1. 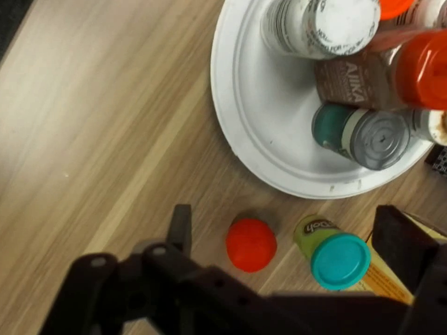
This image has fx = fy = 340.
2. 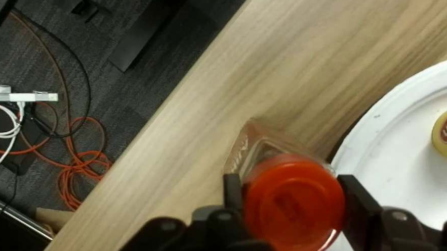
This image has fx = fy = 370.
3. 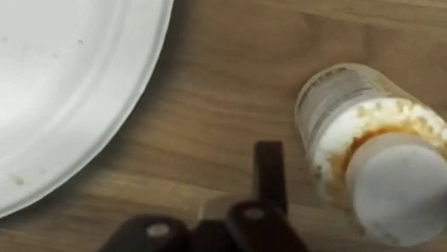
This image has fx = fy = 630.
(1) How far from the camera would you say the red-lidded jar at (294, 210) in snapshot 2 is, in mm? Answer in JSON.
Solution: {"result_mm": 149}
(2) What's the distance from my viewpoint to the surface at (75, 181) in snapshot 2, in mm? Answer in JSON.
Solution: {"result_mm": 1389}
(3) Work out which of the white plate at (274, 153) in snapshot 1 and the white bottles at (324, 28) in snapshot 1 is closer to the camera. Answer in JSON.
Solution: {"result": "white bottles"}
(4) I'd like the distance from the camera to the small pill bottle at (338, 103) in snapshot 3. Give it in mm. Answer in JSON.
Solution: {"result_mm": 181}
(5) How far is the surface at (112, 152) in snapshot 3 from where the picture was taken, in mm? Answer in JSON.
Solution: {"result_mm": 256}
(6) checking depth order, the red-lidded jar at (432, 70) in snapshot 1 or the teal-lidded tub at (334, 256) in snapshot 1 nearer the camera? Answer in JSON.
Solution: {"result": "red-lidded jar"}
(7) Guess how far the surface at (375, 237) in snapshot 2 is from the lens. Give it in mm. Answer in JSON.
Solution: {"result_mm": 127}
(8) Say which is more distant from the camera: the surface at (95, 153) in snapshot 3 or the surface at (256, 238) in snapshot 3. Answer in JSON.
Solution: {"result": "surface at (95, 153) in snapshot 3"}
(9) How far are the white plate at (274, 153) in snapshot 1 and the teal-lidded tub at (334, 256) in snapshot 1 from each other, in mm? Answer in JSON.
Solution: {"result_mm": 97}
